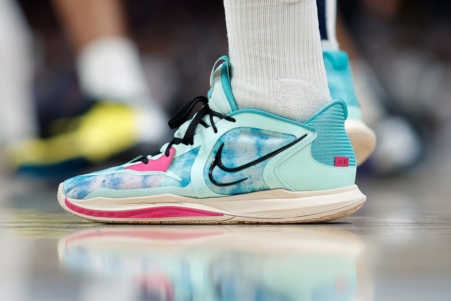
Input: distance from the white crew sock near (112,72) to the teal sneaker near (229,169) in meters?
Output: 0.719 m.
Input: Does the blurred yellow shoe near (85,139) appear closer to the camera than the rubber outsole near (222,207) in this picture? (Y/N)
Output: N.
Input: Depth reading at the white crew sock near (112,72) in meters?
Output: 1.237 m.
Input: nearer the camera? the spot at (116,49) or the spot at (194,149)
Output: The spot at (194,149).
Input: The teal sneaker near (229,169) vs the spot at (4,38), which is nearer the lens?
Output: The teal sneaker near (229,169).
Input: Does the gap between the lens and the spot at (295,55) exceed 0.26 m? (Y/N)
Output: Y.
